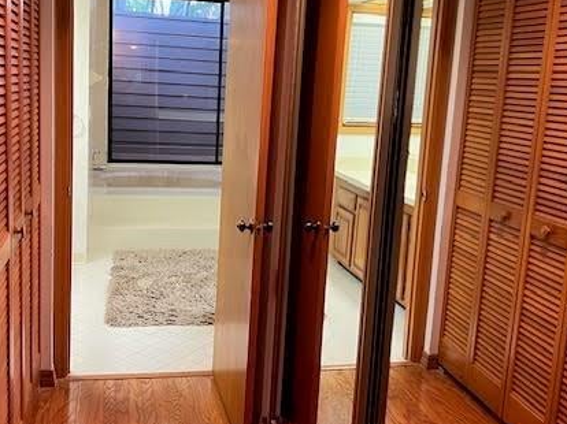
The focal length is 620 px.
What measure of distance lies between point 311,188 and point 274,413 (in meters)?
0.94

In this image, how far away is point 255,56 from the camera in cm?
216

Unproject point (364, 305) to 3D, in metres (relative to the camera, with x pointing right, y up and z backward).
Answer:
(0.21, -0.25, -1.67)

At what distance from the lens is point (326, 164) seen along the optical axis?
207cm

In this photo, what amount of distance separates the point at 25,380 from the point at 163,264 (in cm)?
236

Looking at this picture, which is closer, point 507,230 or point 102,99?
point 507,230

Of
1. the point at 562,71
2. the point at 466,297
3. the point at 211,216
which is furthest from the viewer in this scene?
the point at 211,216

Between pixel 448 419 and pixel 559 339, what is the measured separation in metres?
0.44

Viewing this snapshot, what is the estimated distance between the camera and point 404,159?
1.52 m

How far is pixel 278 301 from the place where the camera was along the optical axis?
2.41m

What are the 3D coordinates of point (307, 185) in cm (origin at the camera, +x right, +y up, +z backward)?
(9, 10, -226)

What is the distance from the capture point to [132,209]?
17.2 feet

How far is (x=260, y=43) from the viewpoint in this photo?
82.1 inches

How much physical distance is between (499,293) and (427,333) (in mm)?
300

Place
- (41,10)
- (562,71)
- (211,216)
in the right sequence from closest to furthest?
(562,71) → (41,10) → (211,216)

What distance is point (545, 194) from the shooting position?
1285mm

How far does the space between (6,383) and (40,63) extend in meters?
1.25

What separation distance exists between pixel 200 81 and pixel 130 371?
3.84 metres

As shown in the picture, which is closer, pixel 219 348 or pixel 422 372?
pixel 422 372

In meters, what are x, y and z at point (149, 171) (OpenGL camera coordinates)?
(-1.28, 0.39, -5.88)

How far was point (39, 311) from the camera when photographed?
101 inches

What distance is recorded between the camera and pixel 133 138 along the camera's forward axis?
602 cm

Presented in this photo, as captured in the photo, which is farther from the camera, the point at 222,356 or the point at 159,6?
the point at 159,6
